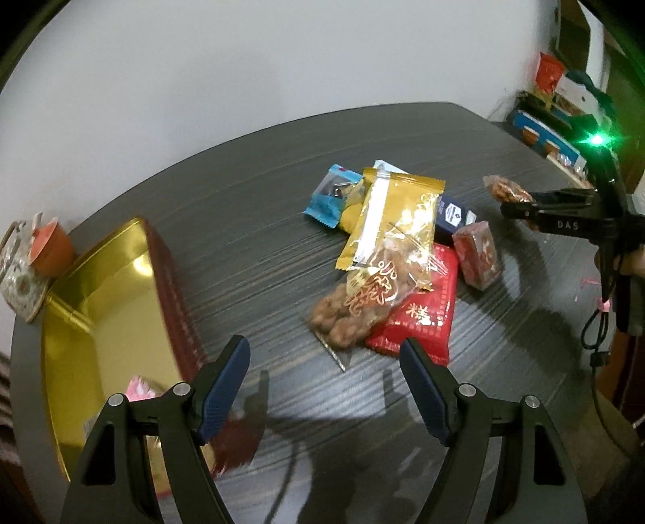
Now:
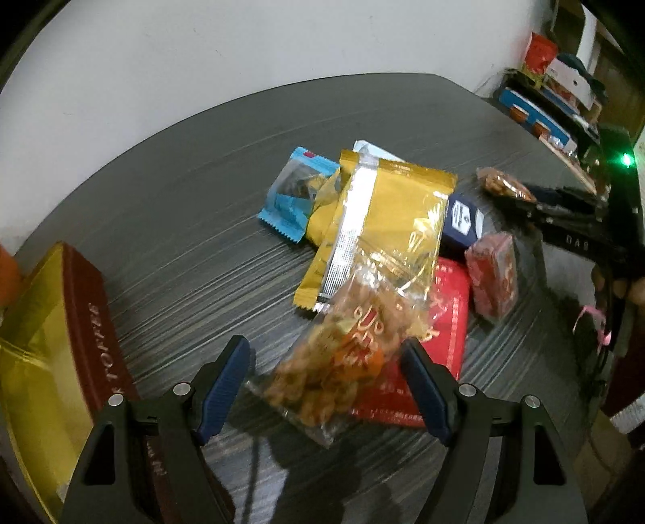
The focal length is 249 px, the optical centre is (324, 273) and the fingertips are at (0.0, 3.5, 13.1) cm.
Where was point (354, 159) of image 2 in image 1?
[373, 173]
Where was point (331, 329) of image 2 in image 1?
[362, 271]
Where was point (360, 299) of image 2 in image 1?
[383, 257]
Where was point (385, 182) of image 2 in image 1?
[395, 188]
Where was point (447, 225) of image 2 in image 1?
[440, 219]
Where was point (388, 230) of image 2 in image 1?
[396, 219]
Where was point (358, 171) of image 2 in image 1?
[376, 181]
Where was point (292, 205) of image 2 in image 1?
[330, 202]
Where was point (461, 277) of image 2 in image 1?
[451, 254]
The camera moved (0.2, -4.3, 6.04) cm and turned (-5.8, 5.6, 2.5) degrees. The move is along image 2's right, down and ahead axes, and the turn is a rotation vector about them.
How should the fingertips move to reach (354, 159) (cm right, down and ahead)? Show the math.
Same point in image 1: (373, 173)
Lens distortion: too large to triangulate
Depth ≈ 13.8 cm
Right of the camera ≈ 1.8 cm
Down from the camera ≈ -6.8 cm
Offset = (right, down, depth) - fingertips = (1.8, -6.8, 13.8) - (0.0, 3.5, 13.1) = (1.8, -10.3, 0.7) cm
Between the fingers? no
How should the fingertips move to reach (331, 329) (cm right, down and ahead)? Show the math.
Same point in image 1: (362, 271)
Lens distortion: small
With the camera's turn undone = (362, 271) rotated by (5.8, -5.6, -2.5) degrees = (337, 245)
Parallax in y = 245 - 329 = -84 px
Pixels from centre = 245 - 273 = -28 px
Depth = (focal length · move down - pixels from centre · move ahead) / parallax = (249 · (-4.3) - (-28) · 6.04) / (-84) = (-1070.7 - (-169.12)) / (-84) = -901.58 / (-84) = 10.7 cm
Right of the camera = (x - centre x) · depth / focal length = (331 - 324) · 10.7 / 249 = 0.3 cm
Down from the camera = (y - centre y) · depth / focal length = (329 - 273) · 10.7 / 249 = 2.4 cm
Offset = (right, down, depth) - fingertips = (0.3, 2.4, 10.7) - (0.0, 3.5, 13.1) = (0.3, -1.1, -2.4) cm
Between the fingers? maybe
